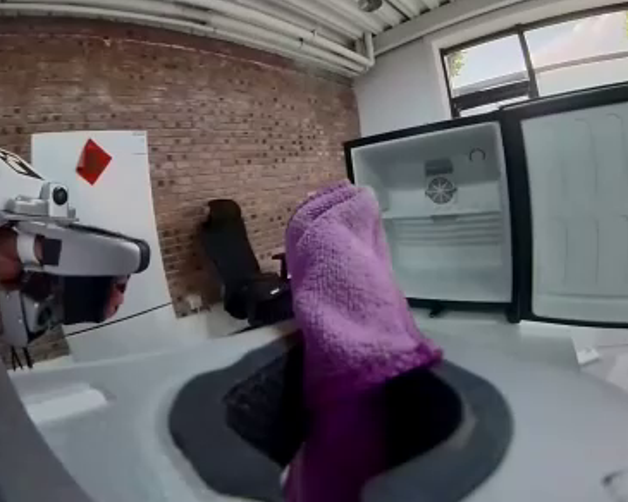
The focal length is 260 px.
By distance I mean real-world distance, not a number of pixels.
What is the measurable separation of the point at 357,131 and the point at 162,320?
8.953ft

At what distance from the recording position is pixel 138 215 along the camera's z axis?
3.388 ft

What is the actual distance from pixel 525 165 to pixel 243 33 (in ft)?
7.253

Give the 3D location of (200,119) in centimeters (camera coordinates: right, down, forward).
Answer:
(-85.2, -91.8, 167.0)

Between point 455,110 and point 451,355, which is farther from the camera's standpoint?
point 455,110

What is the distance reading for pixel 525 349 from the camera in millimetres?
416

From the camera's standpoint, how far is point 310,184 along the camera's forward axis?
2.440 m

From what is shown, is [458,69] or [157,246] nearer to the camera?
[157,246]

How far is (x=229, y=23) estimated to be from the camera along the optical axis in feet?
4.644

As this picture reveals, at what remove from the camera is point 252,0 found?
1.523 metres

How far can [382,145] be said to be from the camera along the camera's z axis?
1.899 ft

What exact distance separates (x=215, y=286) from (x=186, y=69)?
1.603m

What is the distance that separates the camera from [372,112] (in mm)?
2712

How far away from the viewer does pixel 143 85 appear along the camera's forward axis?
1.360 m

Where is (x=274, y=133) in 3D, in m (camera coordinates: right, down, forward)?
(-0.364, -1.012, 2.105)

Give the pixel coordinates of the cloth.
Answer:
[346,277]

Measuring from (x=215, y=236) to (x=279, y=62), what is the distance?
1.723m

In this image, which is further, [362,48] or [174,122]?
[362,48]
